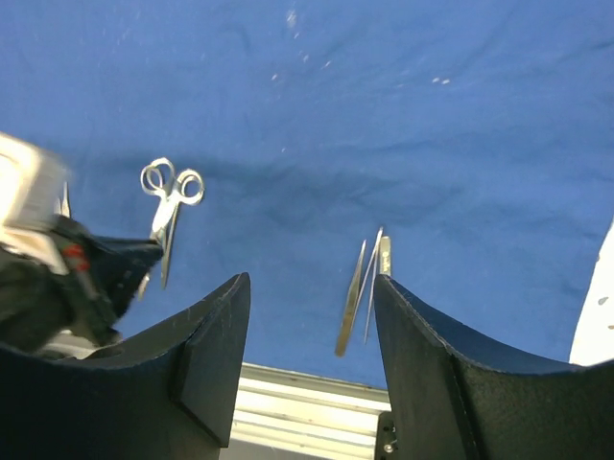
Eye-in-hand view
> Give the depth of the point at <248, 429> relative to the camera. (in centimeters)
46.1
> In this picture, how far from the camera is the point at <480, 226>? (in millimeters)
339
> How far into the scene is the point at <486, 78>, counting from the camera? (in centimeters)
31.0
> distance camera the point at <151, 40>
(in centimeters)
36.3
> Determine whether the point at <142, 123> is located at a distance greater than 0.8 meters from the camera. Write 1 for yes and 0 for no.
0
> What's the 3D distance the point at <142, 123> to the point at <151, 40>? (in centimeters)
7.9
